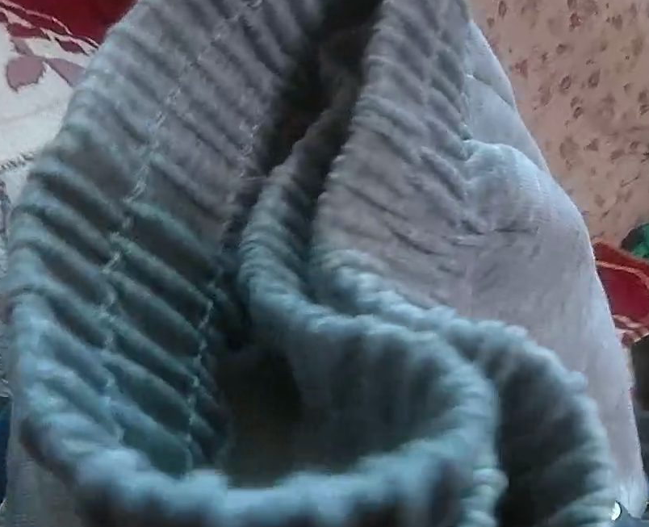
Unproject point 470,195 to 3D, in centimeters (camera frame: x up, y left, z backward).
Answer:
(1.4, -3.0, -9.9)

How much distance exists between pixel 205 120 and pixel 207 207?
0.01 meters

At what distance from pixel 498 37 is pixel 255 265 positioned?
59.4cm

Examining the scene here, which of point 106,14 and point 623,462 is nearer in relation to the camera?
point 623,462

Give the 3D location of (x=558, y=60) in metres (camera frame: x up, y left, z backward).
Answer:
(0.284, -0.350, -0.620)

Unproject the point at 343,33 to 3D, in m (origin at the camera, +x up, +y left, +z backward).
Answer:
(0.045, -0.005, -0.090)

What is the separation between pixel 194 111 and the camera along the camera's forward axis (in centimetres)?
7.7

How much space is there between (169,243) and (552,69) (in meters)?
0.71

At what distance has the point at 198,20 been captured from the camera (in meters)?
0.07

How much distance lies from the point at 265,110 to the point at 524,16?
61.7cm

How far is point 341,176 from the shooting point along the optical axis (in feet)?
0.26

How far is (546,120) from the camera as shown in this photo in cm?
65.7

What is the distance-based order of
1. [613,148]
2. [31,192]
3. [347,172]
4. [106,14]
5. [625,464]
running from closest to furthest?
[31,192] → [347,172] → [625,464] → [106,14] → [613,148]

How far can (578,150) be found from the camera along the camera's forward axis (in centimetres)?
72.5

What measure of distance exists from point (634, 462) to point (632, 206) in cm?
88.5

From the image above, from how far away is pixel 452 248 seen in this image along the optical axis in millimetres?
97

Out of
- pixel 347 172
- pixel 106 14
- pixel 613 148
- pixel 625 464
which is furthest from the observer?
pixel 613 148

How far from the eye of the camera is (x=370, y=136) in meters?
0.08

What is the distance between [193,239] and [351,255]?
0.03 metres

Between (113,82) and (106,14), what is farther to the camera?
(106,14)

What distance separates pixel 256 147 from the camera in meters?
0.09

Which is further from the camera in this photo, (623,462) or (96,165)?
(623,462)

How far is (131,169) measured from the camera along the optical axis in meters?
0.07
